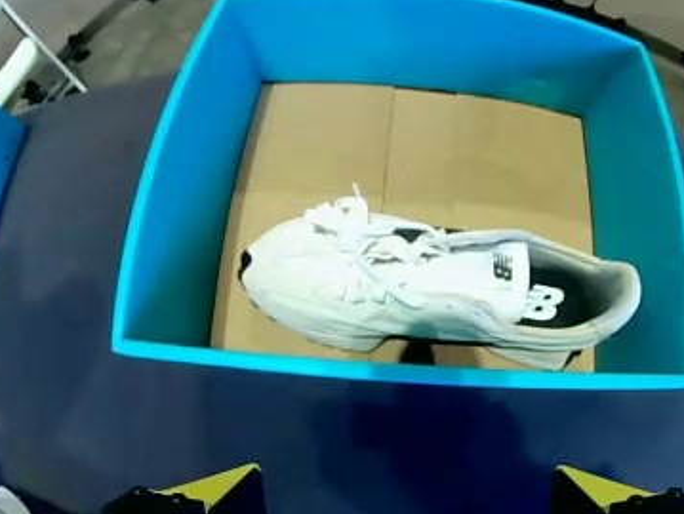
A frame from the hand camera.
In this image, the depth of the spot at pixel (604, 459) is roughly 283 mm.
Of the teal shoebox at (402, 19) and the spot at pixel (397, 166), the lower depth value goes to the teal shoebox at (402, 19).
Along the camera's viewing axis, the spot at pixel (399, 86) is 399 mm out.
The photo places the spot at pixel (355, 398) at a depth of 323 mm.
Measured in 3D, the distance from the teal shoebox at (402, 19) to the spot at pixel (604, 459) is 447 mm.
By my estimate, the spot at pixel (208, 404) is 333 mm from the camera.
From the lens, the spot at pixel (235, 425) is about 326 mm away.
The spot at pixel (359, 499) lies at roughly 299 mm from the camera.
